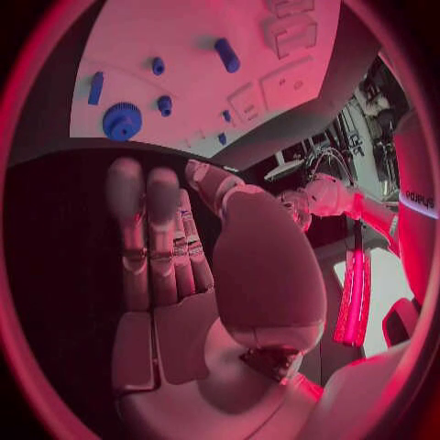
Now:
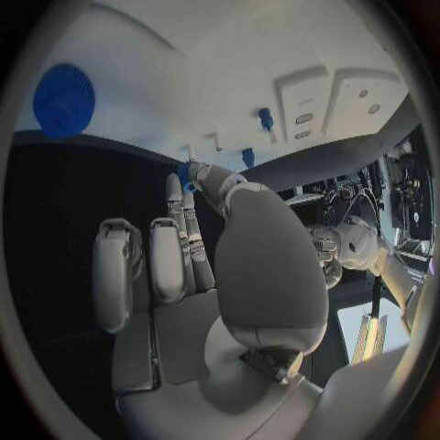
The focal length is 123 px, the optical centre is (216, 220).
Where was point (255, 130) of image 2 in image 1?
[222, 122]
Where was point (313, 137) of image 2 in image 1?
[261, 115]
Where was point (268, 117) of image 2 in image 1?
[228, 115]
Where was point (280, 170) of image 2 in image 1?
[249, 143]
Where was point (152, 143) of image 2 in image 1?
[165, 141]
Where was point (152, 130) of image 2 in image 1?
[167, 134]
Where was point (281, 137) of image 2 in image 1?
[240, 122]
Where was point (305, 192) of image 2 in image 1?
[286, 159]
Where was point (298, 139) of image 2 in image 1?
[251, 120]
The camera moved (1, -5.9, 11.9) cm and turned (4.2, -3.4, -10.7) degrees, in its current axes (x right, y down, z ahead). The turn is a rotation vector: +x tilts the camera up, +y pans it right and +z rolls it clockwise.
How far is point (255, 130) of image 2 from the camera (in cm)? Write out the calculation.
In image 1: (222, 122)
Lens distortion: too large to triangulate
Estimated depth ≈ 14.5 cm
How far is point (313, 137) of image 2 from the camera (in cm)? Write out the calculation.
In image 1: (261, 115)
Lens distortion: too large to triangulate
Estimated depth ≈ 14.7 cm
